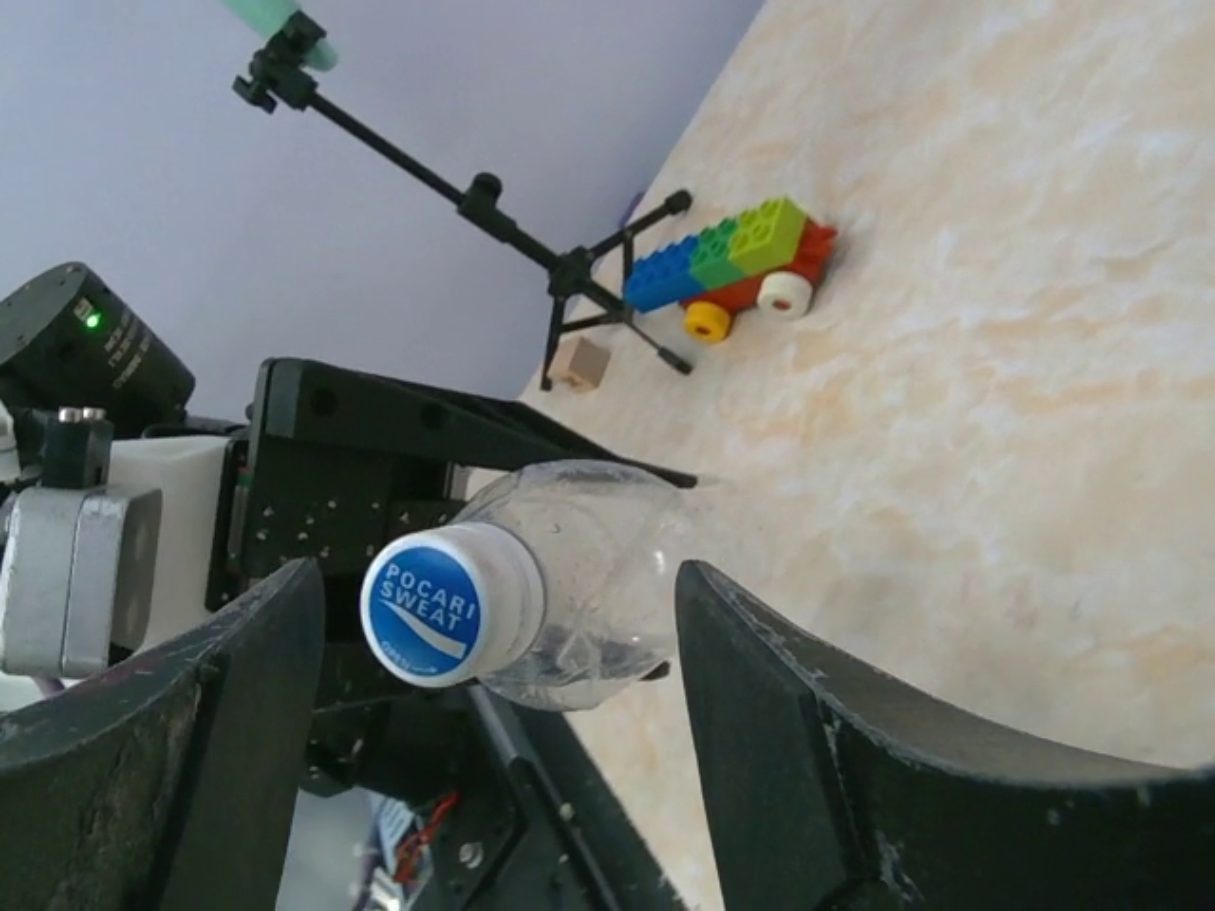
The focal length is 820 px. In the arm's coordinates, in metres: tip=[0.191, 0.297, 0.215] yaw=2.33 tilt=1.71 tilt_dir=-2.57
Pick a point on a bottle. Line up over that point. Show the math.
Bottle: at (521, 596)
Where the gripper would land: (502, 574)
Gap right in the picture ~ -0.007 m, ignoring height (the point only appears right of the landing spot because of the viewpoint)
Gap up in the picture ~ 0.006 m, ignoring height (the point only appears below the landing spot because of the viewpoint)
Picture right, in the arm's axes = (cos(yaw), sin(yaw)) = (cos(2.33), sin(2.33)) = (-0.688, 0.725)
Picture up, in the arm's axes = (-sin(yaw), cos(yaw)) = (-0.725, -0.688)
Move = gap right * picture right + gap up * picture up = -0.007 * (-0.688, 0.725) + 0.006 * (-0.725, -0.688) = (0.000, -0.009) m
Goal = tip + move = (0.191, 0.297) + (0.000, -0.009) = (0.191, 0.288) m
Length of the move = sqrt(0.000**2 + (-0.009)**2) = 0.009 m
Lined up before moving (within 0.02 m)? 0.009 < 0.02, so yes
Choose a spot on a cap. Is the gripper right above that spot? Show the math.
Cap: at (454, 587)
Where the gripper would land: (502, 574)
Gap right in the picture ~ -0.008 m
Gap up in the picture ~ 0.001 m
Picture right, in the arm's axes = (cos(yaw), sin(yaw)) = (cos(2.33), sin(2.33)) = (-0.688, 0.725)
Picture up, in the arm's axes = (-sin(yaw), cos(yaw)) = (-0.725, -0.688)
Move = gap right * picture right + gap up * picture up = -0.008 * (-0.688, 0.725) + 0.001 * (-0.725, -0.688) = (0.005, -0.006) m
Goal = tip + move = (0.191, 0.297) + (0.005, -0.006) = (0.196, 0.291) m
Length of the move = sqrt(0.005**2 + (-0.006)**2) = 0.008 m
Lined up (within 0.02 m)? 0.008 < 0.02, so yes
